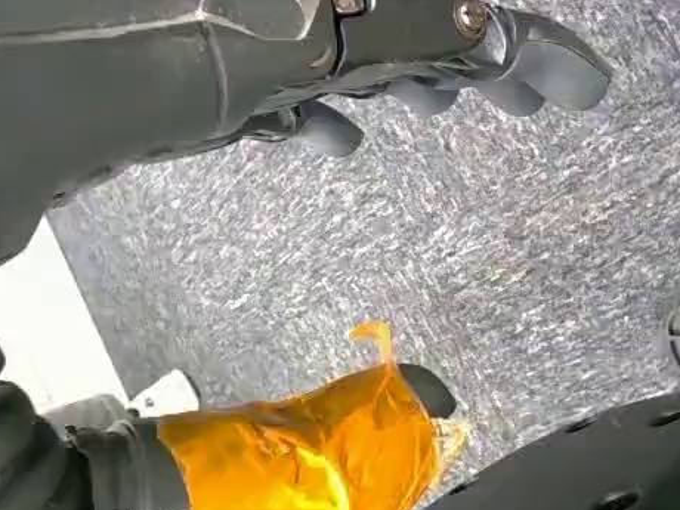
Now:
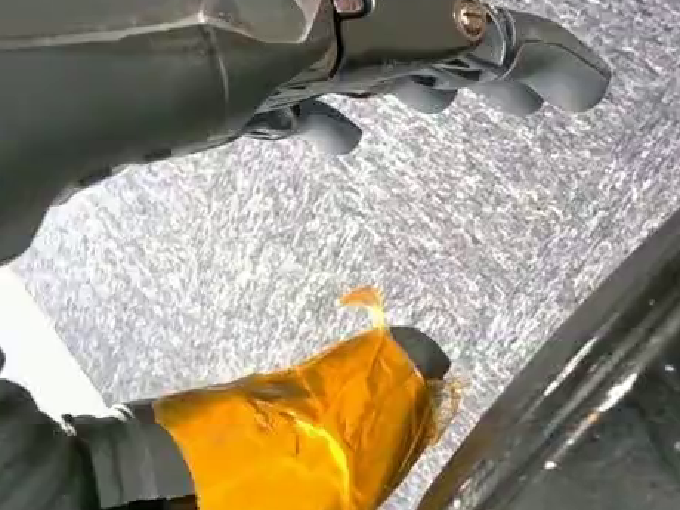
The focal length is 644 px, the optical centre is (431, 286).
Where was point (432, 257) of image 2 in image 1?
[399, 147]
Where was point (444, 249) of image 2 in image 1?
[414, 143]
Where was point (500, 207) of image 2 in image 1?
[482, 125]
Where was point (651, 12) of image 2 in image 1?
out of view
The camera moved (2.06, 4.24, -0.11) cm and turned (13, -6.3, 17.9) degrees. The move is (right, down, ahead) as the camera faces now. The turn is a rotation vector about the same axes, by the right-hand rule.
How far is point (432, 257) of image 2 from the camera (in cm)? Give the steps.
Match in image 1: (399, 147)
Lens distortion: small
Corrected for the turn = (399, 147) rotated by (-13, 6.3, -17.9) degrees = (451, 298)
Shift in y = 298 - 257 = 41 px
Pixels from centre = 298 - 286 = 12 px
Depth = (focal length × move down - pixels from centre × move ahead) / shift = (644 × 4.24 - 12 × (-0.11)) / 41 = (2730.56 - (-1.32)) / 41 = 2731.88 / 41 = 66.6 cm
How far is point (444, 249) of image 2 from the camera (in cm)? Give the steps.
Match in image 1: (414, 143)
Lens distortion: small
Corrected for the turn = (414, 143) rotated by (-13, 6.3, -17.9) degrees = (464, 290)
Shift in y = 290 - 249 = 41 px
Pixels from centre = 290 - 286 = 4 px
Depth = (focal length × move down - pixels from centre × move ahead) / shift = (644 × 4.24 - 4 × (-0.11)) / 41 = (2730.56 - (-0.44)) / 41 = 2731 / 41 = 66.6 cm
